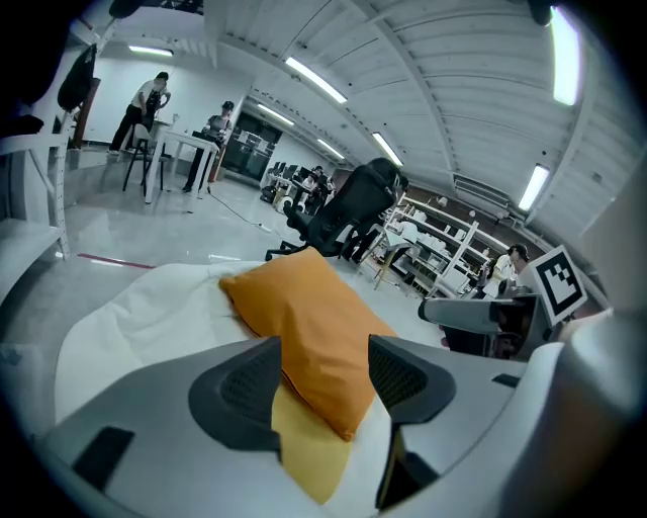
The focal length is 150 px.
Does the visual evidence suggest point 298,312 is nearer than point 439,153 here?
Yes

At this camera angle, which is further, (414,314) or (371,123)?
(371,123)

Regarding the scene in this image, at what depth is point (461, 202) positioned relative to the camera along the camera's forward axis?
3.014 m

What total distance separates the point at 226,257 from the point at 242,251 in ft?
0.615

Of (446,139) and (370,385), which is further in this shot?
(446,139)

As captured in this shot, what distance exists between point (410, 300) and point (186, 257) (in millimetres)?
2760

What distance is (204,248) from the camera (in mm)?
978

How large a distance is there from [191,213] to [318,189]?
11.078 ft

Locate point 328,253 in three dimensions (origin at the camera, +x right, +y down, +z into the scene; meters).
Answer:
(0.018, -0.062, 1.198)

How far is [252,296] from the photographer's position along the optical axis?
36.0 cm

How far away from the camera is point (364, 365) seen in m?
0.341

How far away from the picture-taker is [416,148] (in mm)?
2761

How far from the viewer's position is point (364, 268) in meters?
2.531

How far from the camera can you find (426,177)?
358.8 centimetres

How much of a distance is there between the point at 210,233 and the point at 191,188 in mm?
1428

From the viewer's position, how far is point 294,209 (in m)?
1.138

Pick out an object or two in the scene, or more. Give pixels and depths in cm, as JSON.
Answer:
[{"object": "orange pillow", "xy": [302, 325], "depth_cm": 34.6}]

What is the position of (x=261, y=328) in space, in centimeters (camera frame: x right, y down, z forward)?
(-15.8, 16.4, 34.1)
